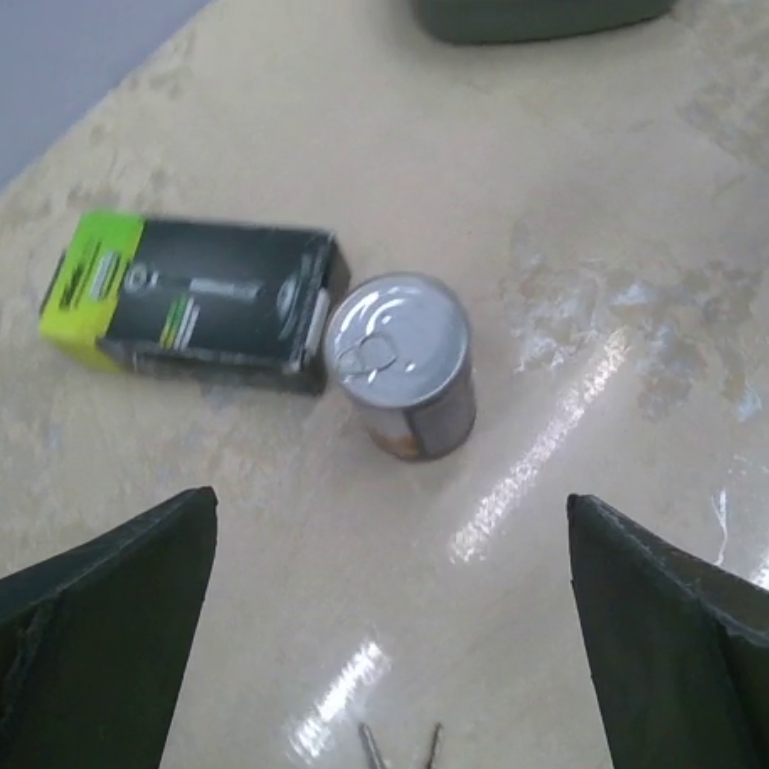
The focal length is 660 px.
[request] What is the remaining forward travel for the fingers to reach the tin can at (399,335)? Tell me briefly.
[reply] Roughly 0.166 meters ahead of the tips.
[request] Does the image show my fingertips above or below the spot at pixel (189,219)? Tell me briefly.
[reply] The fingertips appear below the spot at pixel (189,219) in the image.
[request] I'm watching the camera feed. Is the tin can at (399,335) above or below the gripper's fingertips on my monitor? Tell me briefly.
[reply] The tin can at (399,335) appears above the gripper's fingertips in the image.
